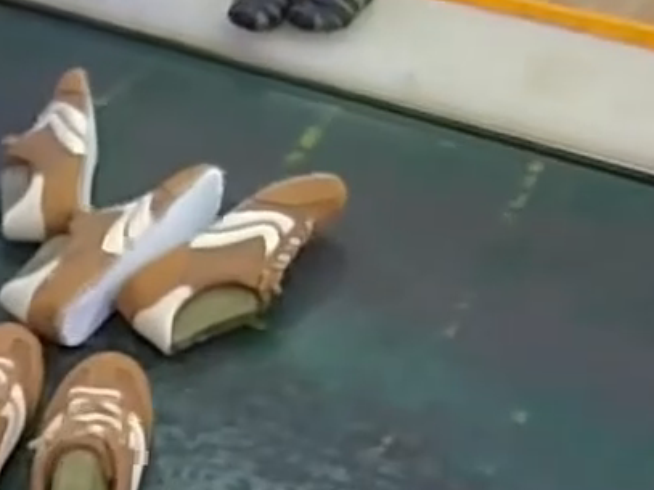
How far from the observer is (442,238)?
1171 millimetres

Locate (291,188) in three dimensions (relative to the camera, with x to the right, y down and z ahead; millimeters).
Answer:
(-36, -56, 1078)

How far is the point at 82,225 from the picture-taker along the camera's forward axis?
1.032m

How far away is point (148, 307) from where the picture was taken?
976 millimetres

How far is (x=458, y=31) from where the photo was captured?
4.646ft

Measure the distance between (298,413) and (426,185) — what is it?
1.335 ft

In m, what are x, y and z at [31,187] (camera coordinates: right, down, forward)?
(-0.301, -0.059, 1.089)

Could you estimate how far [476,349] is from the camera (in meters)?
1.018

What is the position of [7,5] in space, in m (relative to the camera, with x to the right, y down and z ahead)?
(-0.466, -0.349, 1.561)

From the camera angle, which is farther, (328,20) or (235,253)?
(328,20)

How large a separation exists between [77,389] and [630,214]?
0.666 metres

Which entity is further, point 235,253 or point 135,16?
point 135,16

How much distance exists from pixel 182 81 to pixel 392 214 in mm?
376

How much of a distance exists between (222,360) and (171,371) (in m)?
0.049

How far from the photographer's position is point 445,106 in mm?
1399

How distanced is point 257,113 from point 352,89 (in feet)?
0.426

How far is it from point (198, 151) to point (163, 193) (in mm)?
274

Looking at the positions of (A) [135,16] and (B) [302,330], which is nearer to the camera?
(B) [302,330]

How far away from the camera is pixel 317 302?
107.3cm

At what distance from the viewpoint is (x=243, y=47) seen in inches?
55.63

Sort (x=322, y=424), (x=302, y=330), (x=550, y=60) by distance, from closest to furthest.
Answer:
(x=322, y=424)
(x=302, y=330)
(x=550, y=60)

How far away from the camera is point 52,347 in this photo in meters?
0.971

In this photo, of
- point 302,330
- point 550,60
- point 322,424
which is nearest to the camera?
point 322,424
